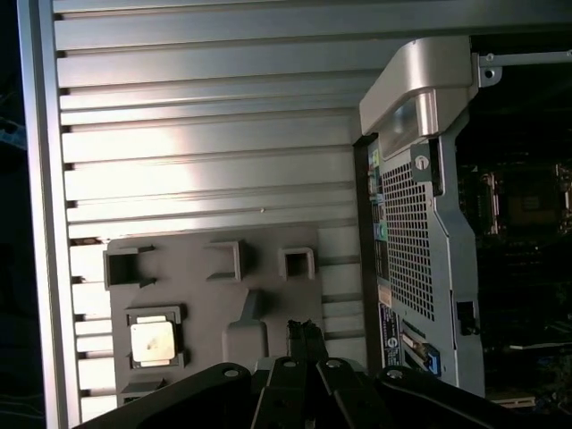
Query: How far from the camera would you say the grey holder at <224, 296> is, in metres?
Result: Looks like 0.367 metres.
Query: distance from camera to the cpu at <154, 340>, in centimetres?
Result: Depth: 35.1 centimetres.
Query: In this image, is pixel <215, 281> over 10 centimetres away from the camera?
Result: Yes
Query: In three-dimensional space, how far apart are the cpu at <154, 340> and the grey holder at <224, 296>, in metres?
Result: Estimated: 0.081 metres.
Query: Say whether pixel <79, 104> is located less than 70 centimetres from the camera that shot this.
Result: Yes
